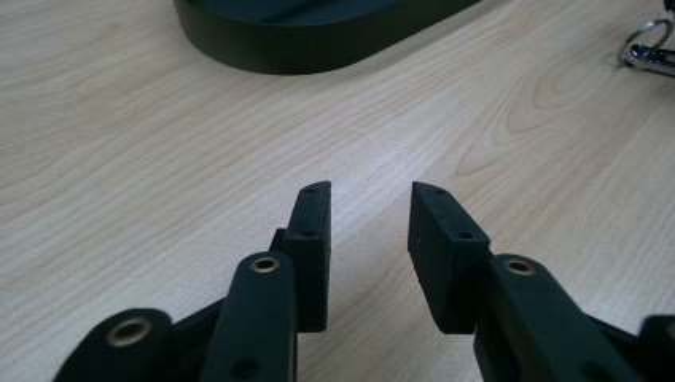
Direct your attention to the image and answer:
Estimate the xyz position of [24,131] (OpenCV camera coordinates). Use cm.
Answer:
(-15.5, -3.0, 17.0)

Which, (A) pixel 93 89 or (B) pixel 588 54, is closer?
(A) pixel 93 89

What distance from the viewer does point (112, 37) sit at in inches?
8.50

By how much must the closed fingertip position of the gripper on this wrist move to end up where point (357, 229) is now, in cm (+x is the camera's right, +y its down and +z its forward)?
(-0.1, 0.9, 3.4)

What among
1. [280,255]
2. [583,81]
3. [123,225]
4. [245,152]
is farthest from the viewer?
[583,81]

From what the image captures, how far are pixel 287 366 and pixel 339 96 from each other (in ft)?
0.545

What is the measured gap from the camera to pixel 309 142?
17.5cm

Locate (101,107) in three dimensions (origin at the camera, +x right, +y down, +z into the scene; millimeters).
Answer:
(-125, -44, 181)

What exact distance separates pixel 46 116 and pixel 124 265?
103 mm

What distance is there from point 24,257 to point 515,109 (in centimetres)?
24.3

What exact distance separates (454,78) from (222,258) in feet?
0.545

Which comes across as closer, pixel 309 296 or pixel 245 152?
pixel 309 296

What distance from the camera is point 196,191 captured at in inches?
6.11

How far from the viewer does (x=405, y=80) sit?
20.5cm

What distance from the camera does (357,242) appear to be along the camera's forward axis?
0.474ft

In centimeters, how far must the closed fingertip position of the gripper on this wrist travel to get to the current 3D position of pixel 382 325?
4.4

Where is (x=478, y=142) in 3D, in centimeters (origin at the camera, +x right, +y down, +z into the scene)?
(7.3, -2.5, 17.9)

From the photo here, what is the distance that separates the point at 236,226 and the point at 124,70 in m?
0.128

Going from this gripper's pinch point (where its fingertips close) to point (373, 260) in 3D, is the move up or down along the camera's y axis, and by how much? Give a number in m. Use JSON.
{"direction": "down", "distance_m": 0.021}

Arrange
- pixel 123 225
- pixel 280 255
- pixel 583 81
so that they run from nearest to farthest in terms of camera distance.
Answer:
1. pixel 280 255
2. pixel 123 225
3. pixel 583 81

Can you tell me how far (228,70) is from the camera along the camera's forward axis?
0.203 metres

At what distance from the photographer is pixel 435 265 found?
84mm

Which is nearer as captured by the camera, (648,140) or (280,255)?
(280,255)

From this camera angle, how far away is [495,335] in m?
0.069

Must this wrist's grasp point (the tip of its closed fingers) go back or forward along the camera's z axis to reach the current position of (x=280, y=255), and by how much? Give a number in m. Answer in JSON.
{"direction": "back", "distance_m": 0.039}

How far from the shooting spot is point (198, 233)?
0.144 m

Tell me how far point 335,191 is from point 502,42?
0.556ft
